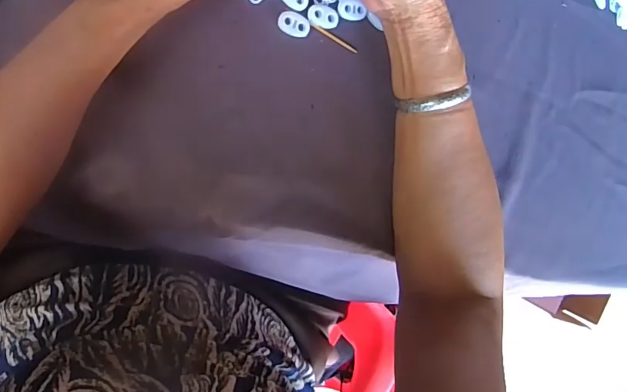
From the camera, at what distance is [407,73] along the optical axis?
1.002 feet

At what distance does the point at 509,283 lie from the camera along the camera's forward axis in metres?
0.48

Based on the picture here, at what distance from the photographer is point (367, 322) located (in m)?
0.48

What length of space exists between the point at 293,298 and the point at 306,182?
15.8 cm

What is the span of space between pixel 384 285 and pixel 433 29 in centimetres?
24.2

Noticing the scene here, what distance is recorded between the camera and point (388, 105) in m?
0.35

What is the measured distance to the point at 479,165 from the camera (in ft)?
1.05

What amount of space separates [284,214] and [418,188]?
9.5 cm

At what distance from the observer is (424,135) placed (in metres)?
0.31

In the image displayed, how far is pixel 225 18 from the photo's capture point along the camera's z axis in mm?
287

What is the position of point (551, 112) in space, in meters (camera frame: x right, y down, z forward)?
(0.242, -0.068, 0.426)

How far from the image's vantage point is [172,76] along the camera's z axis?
28.1 cm

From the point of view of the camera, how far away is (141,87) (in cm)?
27.4

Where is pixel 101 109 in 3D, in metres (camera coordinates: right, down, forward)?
(-0.131, -0.052, 0.270)

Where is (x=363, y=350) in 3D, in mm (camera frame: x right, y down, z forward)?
(57, 157, 467)
